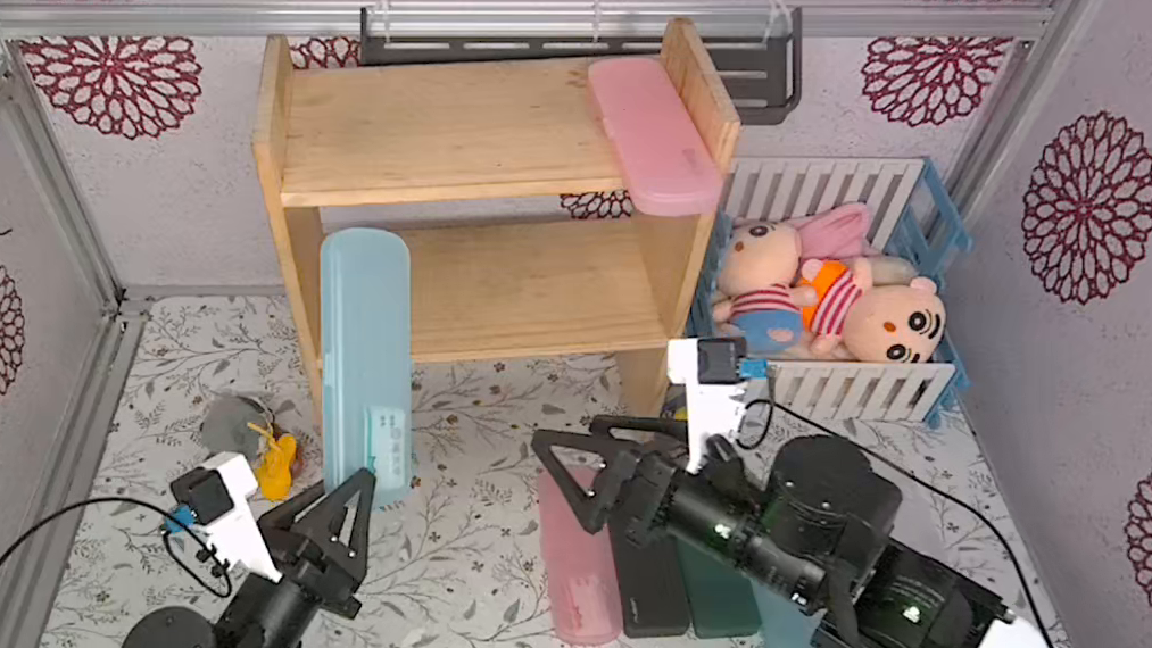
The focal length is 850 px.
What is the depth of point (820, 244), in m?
1.140
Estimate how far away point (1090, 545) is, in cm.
93.5
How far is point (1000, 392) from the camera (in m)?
1.084
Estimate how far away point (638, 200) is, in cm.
70.5
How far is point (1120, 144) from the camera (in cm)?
88.7
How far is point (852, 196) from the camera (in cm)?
114.4
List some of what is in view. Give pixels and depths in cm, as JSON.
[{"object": "dark grey pencil case", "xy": [652, 566], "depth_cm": 94.3}, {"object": "pink rabbit plush doll", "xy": [763, 262], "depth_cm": 107.0}, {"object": "cartoon boy plush doll", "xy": [845, 310], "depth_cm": 105.4}]
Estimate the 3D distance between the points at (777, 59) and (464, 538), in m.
0.650
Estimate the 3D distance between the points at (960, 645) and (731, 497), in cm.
14.9
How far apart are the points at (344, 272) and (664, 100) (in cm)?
35.6
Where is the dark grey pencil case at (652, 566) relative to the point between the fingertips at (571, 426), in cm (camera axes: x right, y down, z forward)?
12.6, 17.6, 30.3
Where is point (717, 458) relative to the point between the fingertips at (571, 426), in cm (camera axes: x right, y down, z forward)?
9.6, 1.9, -4.9
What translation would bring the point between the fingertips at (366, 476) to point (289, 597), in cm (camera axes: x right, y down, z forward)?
-4.6, 7.6, -6.7
